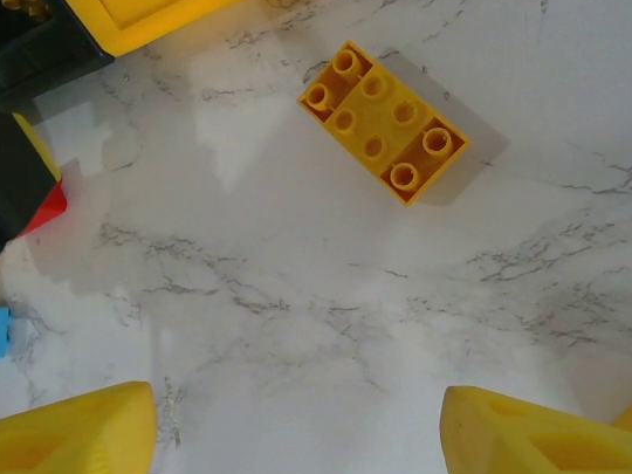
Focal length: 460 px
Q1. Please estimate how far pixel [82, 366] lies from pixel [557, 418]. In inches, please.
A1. About 9.9 inches, straight-line.

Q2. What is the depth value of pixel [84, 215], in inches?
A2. It's 10.2 inches away.

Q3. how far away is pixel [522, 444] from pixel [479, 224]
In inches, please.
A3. I get 4.6 inches.

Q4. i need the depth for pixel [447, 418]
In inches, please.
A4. Roughly 3.6 inches from the viewpoint.

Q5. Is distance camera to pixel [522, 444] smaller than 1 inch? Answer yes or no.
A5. no

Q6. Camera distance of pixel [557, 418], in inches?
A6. Maybe 3.0 inches.

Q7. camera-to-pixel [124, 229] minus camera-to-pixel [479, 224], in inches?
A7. By about 2.9 inches.

